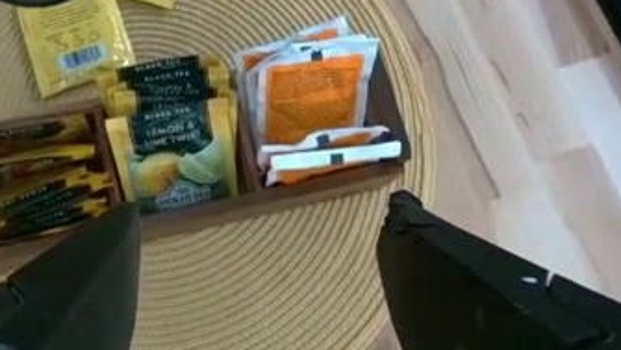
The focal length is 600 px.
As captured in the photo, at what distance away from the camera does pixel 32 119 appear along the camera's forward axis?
0.985ft

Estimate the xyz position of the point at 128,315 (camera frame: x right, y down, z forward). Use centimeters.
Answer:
(-2.9, 2.2, 9.5)

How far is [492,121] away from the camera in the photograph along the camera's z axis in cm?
41.6

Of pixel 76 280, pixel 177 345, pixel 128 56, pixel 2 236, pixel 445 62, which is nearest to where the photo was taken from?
pixel 76 280

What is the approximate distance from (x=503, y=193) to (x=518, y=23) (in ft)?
0.401

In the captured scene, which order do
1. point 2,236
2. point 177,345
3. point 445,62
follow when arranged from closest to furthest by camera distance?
point 2,236
point 177,345
point 445,62

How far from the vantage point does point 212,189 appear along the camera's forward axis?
341 mm

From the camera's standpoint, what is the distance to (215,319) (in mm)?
354

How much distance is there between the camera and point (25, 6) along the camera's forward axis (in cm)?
36.9

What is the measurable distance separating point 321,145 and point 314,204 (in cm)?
8.3

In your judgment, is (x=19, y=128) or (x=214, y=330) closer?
(x=19, y=128)

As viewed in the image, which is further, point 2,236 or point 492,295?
point 2,236

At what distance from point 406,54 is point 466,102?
0.163ft

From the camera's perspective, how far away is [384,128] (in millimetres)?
309

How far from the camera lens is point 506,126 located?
417 millimetres

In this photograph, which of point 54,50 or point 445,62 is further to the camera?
point 445,62

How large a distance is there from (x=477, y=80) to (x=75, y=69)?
0.265m

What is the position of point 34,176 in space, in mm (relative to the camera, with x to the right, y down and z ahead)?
(-139, 2, 288)

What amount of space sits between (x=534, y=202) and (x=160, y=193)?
235 millimetres

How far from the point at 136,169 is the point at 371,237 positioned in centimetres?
14.9

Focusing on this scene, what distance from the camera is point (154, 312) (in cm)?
34.9

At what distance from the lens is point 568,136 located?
16.64 inches

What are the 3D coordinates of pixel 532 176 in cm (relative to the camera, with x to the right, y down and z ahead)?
(13.8, 0.0, 41.2)
